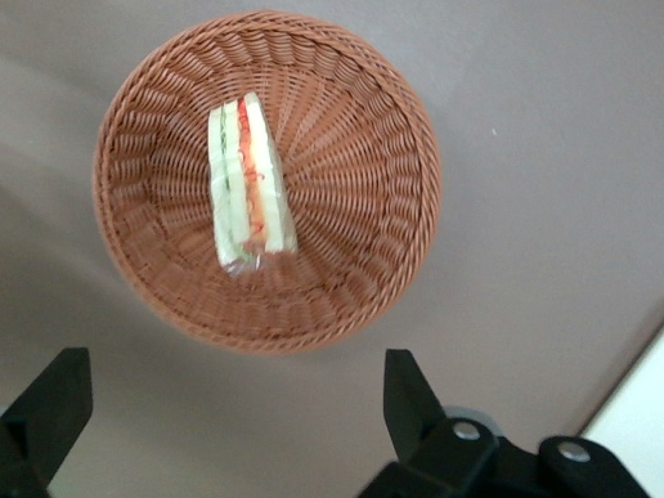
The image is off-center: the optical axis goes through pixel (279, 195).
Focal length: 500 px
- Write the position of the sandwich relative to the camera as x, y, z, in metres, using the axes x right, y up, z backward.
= (-0.023, 0.008, -0.376)
